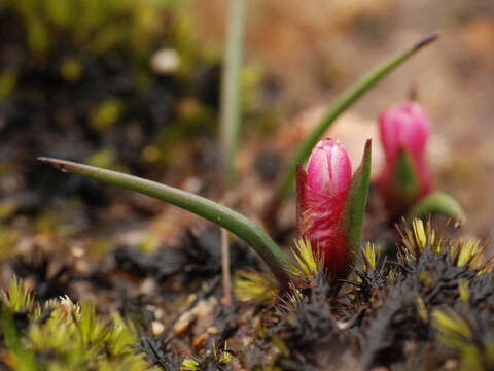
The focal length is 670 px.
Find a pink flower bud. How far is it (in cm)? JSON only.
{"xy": [325, 203], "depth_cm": 10.4}
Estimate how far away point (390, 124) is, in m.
0.134
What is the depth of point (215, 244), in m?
0.132
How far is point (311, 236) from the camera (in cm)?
10.7
